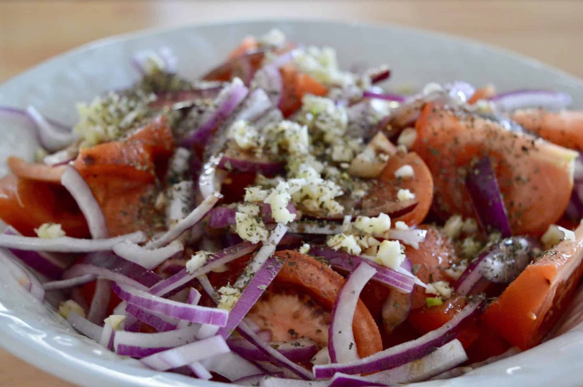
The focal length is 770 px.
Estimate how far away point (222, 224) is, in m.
0.248
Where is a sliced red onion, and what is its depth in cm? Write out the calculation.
Position in the image: (406, 347)
Edges: (316, 377), (484, 304)
Apparent span = sqrt((484 - 316)**2 + (377 - 304)**2) = 183 px
True span ~ 5.4 cm
Distance from the camera = focal length * true span / apparent span = 770 * 5.4 / 183 = 22.7 cm
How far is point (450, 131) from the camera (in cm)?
27.9
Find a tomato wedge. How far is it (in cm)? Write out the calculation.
Position in the image: (303, 303)
Edges: (211, 273), (380, 338)
Apparent span = sqrt((380 - 211)**2 + (338 - 273)**2) = 181 px
True span ~ 5.6 cm
Distance from the camera = focal length * true span / apparent span = 770 * 5.6 / 181 = 23.8 cm
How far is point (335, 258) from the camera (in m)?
0.241
